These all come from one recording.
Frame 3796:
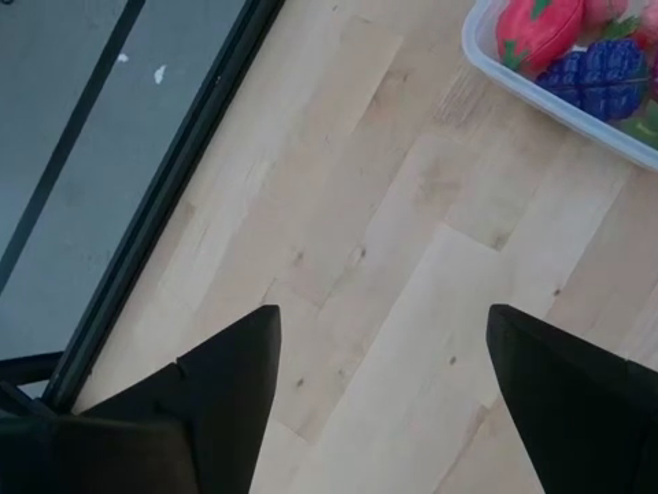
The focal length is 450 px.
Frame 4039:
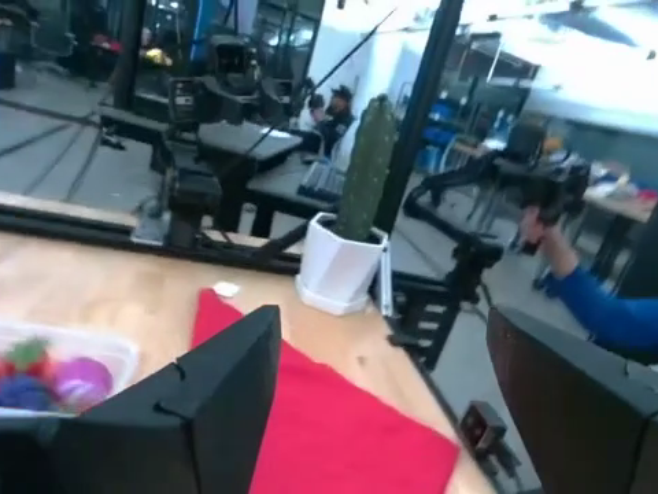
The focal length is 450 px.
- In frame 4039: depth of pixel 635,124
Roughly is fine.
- 393 cm
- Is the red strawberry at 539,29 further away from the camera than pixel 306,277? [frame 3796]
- no
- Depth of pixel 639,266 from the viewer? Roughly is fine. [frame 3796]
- 28 cm
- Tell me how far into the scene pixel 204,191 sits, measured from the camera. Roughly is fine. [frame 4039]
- 75 cm
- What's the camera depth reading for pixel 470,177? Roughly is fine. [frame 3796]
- 32 cm
